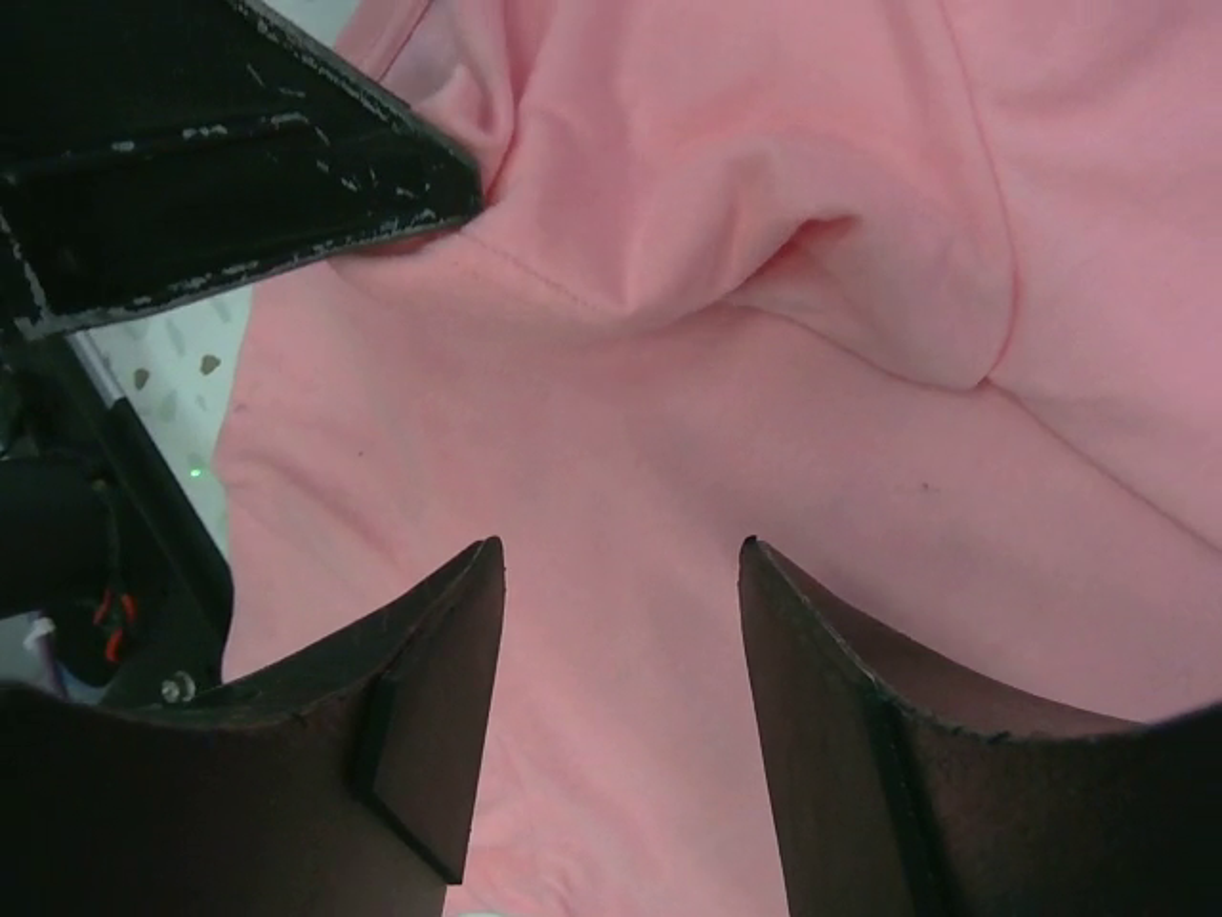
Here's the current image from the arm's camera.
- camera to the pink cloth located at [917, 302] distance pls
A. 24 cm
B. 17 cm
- B. 17 cm
